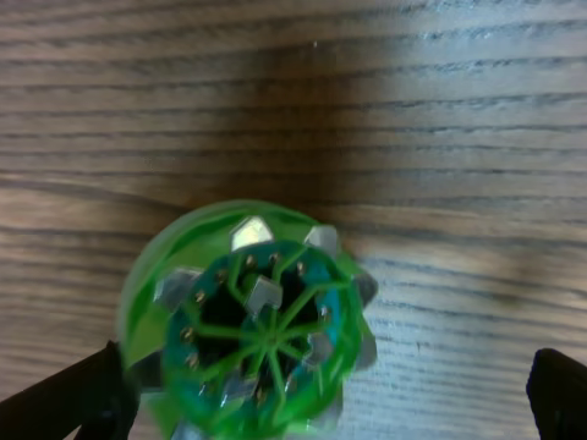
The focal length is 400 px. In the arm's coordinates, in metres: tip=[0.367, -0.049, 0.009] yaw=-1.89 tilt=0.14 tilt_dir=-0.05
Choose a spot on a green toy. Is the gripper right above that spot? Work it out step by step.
Green toy: pixel (247, 340)
Going straight down, the gripper lands at: (334, 361)
Offset right in the image ≈ -0.017 m
Offset up in the image ≈ 0.013 m
Image right, in the arm's axes = (cos(yaw), sin(yaw)) = (cos(-1.89), sin(-1.89)) = (-0.314, -0.949)
Image up, in the arm's axes = (-sin(yaw), cos(yaw)) = (0.949, -0.314)
Move = offset right × image right + offset up × image up = -0.017 × (-0.314, -0.949) + 0.013 × (0.949, -0.314) = (0.018, 0.012) m
New position = tip + move = (0.367, -0.049) + (0.018, 0.012) = (0.385, -0.037) m
Distance to move = √(0.018² + 0.012²) = 0.022 m
Lined up (within 0.02 m)? 0.022 ≥ 0.02, so no
